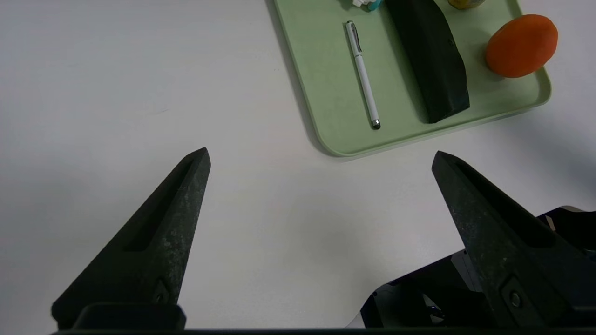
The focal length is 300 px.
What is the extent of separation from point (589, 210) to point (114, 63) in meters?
0.630

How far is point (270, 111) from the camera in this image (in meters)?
0.325

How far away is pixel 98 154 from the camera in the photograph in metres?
0.272

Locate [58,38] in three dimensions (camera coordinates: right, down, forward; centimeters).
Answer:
(-22.6, -12.4, 28.2)

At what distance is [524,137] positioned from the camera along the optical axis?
0.417 m

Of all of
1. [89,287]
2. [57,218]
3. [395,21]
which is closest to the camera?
[89,287]

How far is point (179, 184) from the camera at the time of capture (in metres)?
0.098

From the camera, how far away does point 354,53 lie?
14.21 inches

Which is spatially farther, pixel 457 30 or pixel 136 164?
pixel 457 30

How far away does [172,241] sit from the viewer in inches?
3.35

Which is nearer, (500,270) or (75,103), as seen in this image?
(500,270)

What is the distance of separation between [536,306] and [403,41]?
370 mm

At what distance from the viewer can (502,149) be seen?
1.319 feet

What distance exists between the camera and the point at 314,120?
0.322m

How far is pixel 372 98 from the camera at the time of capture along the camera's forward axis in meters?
0.352

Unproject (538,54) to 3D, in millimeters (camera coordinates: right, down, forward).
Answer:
(294, -141, 363)

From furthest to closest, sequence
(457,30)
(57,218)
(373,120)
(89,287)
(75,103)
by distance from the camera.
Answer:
(457,30), (373,120), (75,103), (57,218), (89,287)

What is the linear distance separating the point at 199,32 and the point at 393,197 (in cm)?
28.1

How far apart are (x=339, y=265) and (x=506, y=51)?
34.2cm

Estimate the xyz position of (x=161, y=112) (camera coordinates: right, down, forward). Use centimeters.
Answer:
(-13.3, -5.6, 29.4)

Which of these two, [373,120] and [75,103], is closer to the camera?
[75,103]

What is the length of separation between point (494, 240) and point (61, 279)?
30.8cm

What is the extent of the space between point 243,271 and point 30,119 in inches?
9.22
